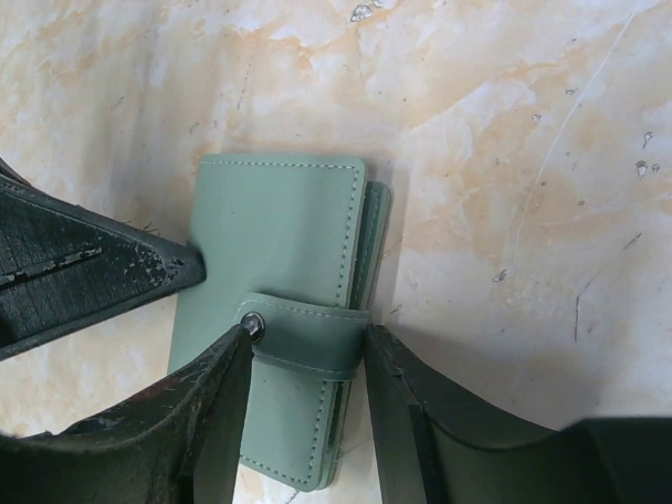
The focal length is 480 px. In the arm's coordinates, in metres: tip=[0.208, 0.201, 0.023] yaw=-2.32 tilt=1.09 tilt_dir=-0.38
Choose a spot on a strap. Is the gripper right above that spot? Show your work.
Strap: at (311, 342)
Spot straight below the gripper: (310, 334)
Error right in the picture: about 0.001 m
Error up in the picture: about -0.003 m
Picture right, in the arm's axes = (cos(yaw), sin(yaw)) = (cos(-2.32), sin(-2.32)) = (-0.681, -0.732)
Picture up, in the arm's axes = (-sin(yaw), cos(yaw)) = (0.732, -0.681)
Move = error right * picture right + error up * picture up = 0.001 * (-0.681, -0.732) + (-0.003) * (0.732, -0.681) = (-0.003, 0.001) m
New position = tip + move = (0.208, 0.201) + (-0.003, 0.001) = (0.205, 0.202) m
Distance to move = sqrt((-0.003)^2 + 0.001^2) = 0.003 m
Lined up (within 0.02 m)? 0.003 < 0.02, so yes
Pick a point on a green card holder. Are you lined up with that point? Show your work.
Green card holder: at (289, 221)
Spot straight below the gripper: (310, 334)
Error right in the picture: about -0.009 m
Error up in the picture: about 0.036 m
Picture right, in the arm's axes = (cos(yaw), sin(yaw)) = (cos(-2.32), sin(-2.32)) = (-0.681, -0.732)
Picture up, in the arm's axes = (-sin(yaw), cos(yaw)) = (0.732, -0.681)
Move = error right * picture right + error up * picture up = -0.009 * (-0.681, -0.732) + 0.036 * (0.732, -0.681) = (0.032, -0.018) m
New position = tip + move = (0.208, 0.201) + (0.032, -0.018) = (0.240, 0.183) m
Distance to move = sqrt(0.032^2 + (-0.018)^2) = 0.037 m
Lined up (within 0.02 m)? 0.037 >= 0.02, so no
